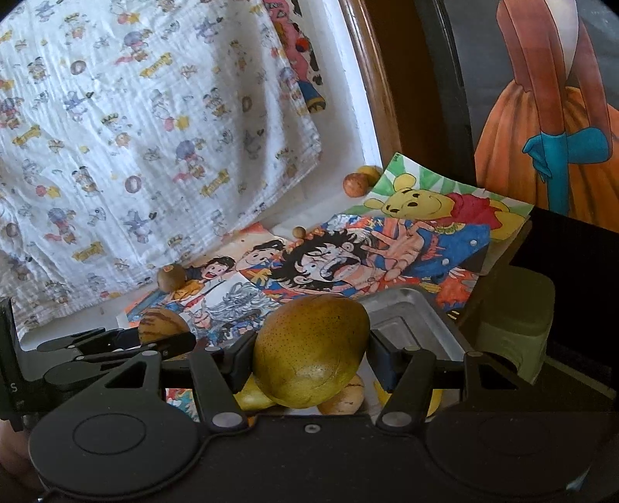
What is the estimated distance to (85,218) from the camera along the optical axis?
437mm

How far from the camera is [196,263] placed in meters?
0.617

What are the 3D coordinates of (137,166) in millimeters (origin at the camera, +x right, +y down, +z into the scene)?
(-333, -192, 456)

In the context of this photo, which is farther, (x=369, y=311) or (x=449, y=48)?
(x=449, y=48)

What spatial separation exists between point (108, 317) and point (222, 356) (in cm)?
61.6

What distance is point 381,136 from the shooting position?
69.2 centimetres

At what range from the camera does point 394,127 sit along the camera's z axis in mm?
650

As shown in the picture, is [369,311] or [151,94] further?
[151,94]

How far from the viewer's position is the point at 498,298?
0.636 m

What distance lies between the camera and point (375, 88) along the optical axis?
60.6cm

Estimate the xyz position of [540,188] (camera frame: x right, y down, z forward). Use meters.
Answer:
(0.611, -0.211, 0.579)

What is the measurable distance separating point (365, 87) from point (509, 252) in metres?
0.534

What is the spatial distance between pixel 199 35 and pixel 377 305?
61.1cm

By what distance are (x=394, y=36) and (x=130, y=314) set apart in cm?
90.9

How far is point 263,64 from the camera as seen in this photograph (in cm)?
53.0

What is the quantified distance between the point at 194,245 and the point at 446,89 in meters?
0.794

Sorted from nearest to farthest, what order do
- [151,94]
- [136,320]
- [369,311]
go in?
[369,311] < [151,94] < [136,320]

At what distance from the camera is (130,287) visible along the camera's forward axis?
543 mm

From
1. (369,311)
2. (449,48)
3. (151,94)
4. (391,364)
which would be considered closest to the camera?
(391,364)

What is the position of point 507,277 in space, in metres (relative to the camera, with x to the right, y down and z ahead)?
(0.547, 0.029, 0.680)

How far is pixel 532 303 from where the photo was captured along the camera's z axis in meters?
0.583

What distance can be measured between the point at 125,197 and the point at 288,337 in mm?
531

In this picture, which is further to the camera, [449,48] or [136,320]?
[449,48]
